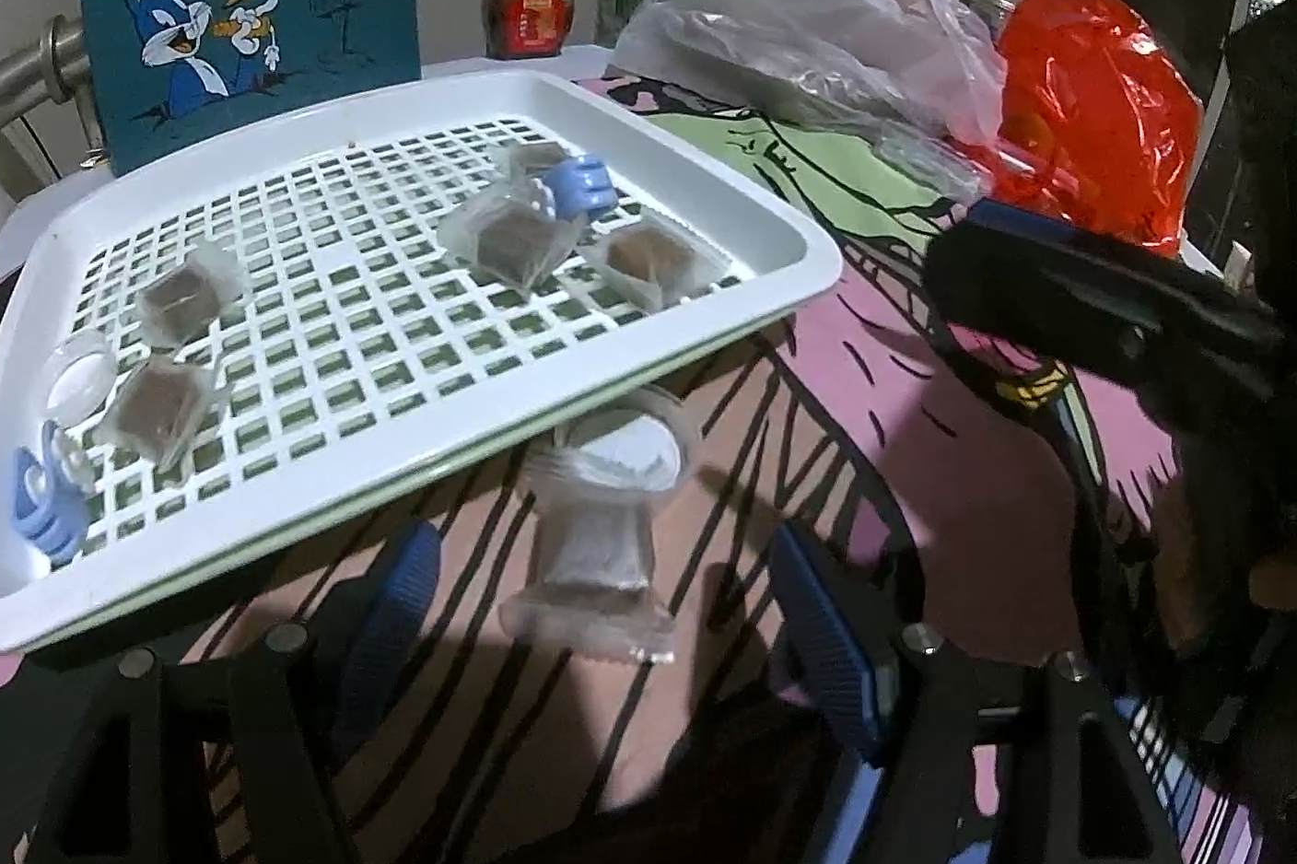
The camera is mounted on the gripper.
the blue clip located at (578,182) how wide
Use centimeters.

2.3 cm

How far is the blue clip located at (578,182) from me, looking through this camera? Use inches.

7.8 in

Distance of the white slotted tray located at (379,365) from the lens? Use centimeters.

16.7 cm

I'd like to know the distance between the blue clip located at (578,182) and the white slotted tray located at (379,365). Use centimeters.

9.5 cm

